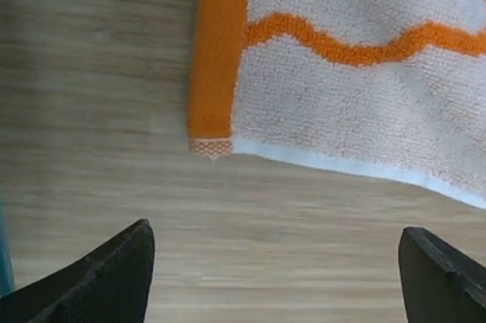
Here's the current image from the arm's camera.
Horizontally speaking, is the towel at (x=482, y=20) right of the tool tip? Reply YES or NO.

YES

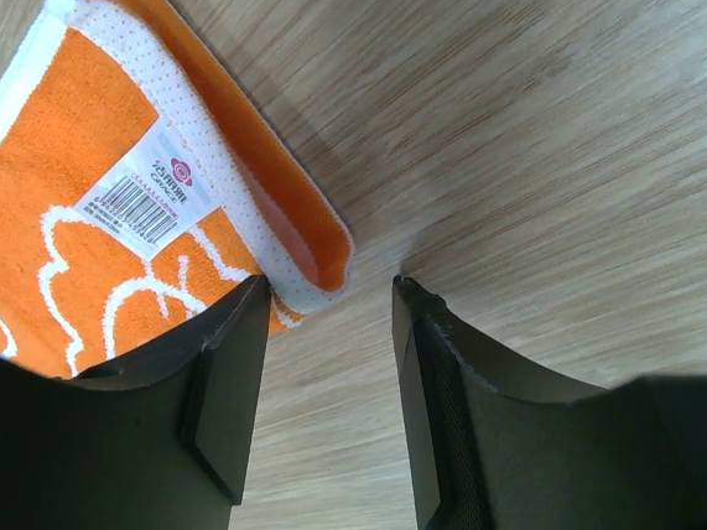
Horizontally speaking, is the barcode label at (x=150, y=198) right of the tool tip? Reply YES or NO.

NO

